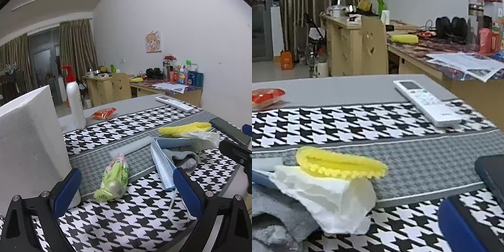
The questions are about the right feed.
The spot at pixel <254, 199> sits 181 mm from the camera.
For the red snack packet near <262, 97> versus the spot at pixel <284, 243>, the deeper object is the red snack packet near <262, 97>.
Between the white remote near <427, 101> and the spot at pixel <284, 36>, the nearer to the camera turns out to be the white remote near <427, 101>.
Between the spot at pixel <261, 181> and the spot at pixel <294, 74>, the one closer to the camera is the spot at pixel <261, 181>.
